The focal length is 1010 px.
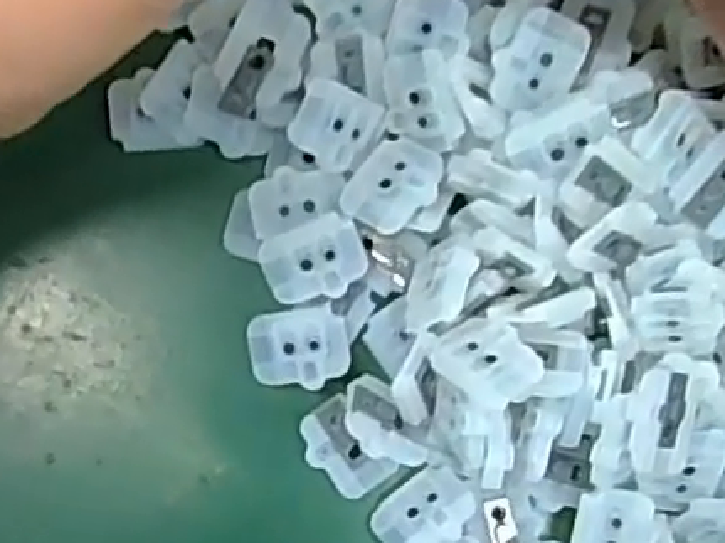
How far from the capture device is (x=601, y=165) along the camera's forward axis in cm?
20.6

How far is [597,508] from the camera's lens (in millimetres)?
219

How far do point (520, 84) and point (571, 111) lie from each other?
0.014 meters

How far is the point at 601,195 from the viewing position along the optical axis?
0.209 meters

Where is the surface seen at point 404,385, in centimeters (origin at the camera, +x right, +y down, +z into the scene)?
(0.8, 2.4, 20.9)

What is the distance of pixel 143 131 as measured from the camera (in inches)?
8.76

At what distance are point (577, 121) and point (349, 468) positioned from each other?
0.088m

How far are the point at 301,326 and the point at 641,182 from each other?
7.7 cm

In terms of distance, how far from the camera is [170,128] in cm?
22.2

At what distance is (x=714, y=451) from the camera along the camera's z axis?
218 millimetres

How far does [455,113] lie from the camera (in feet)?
0.707

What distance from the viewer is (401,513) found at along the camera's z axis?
0.717ft

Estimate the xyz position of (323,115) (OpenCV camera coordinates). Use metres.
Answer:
(-0.009, -0.033, 0.217)

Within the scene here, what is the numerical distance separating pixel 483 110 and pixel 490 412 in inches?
2.51

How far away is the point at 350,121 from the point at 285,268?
3.4cm

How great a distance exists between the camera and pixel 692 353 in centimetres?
21.9

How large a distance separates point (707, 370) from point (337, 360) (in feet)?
0.256

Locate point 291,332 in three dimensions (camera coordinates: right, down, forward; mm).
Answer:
(-16, 13, 218)
